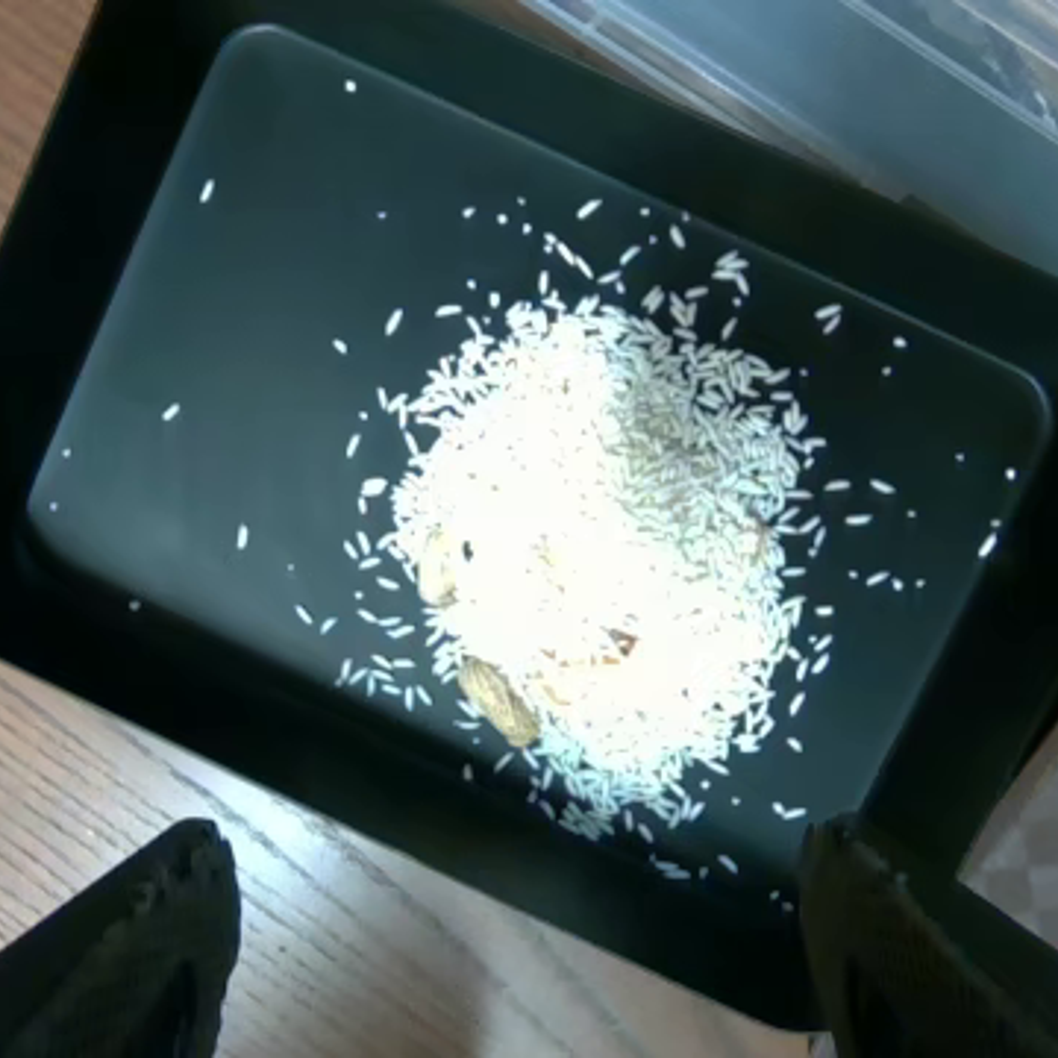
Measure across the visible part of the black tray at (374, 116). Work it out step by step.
Physical size ≈ 27.5 cm
Edge pixels: (6, 231), (1043, 713)
Size in pixels = √((1043 − 6)² + (713 − 231)²) = 1144 px
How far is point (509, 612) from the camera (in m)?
0.260
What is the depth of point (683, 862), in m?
0.266
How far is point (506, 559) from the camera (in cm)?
26.0
